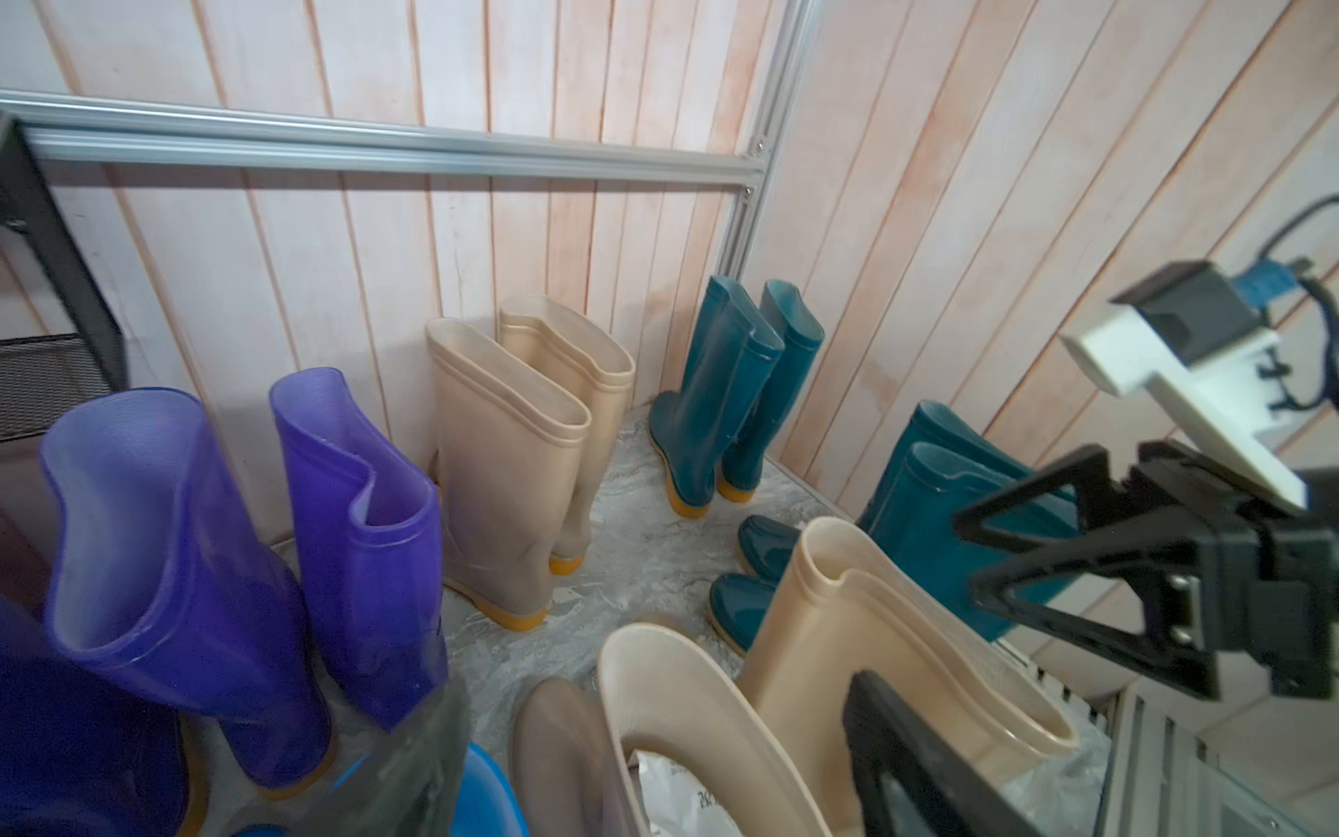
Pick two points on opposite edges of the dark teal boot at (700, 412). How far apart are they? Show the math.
Actual span ≈ 25.9 cm
Opposite edges: (666, 486), (752, 303)
Apparent span = sqrt((752 - 666)^2 + (486 - 303)^2) = 202 px
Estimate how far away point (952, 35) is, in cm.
52.5
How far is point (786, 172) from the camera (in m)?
0.698
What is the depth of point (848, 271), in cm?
67.8
